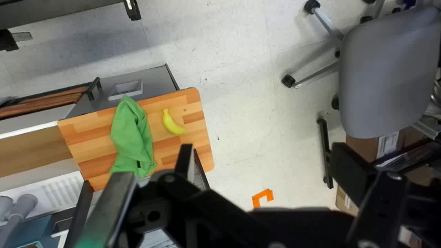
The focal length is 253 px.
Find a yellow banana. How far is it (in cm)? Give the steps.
Pixel: (172, 124)
Endpoints: (162, 113), (182, 134)
Size in the image = sqrt((182 - 162)^2 + (134 - 113)^2) = 29 px
Physical size: about 8.4 cm
Distance from the camera = focal length * physical size / size in the image = 253 * 8.4 / 29 = 73.3 cm
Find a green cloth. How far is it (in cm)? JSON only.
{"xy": [132, 141], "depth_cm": 69.5}
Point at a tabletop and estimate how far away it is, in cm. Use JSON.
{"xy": [89, 148], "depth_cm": 71.7}
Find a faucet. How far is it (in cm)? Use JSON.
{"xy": [25, 205], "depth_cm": 69.3}
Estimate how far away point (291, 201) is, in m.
1.780
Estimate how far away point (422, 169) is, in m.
1.659
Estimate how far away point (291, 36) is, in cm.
131.1
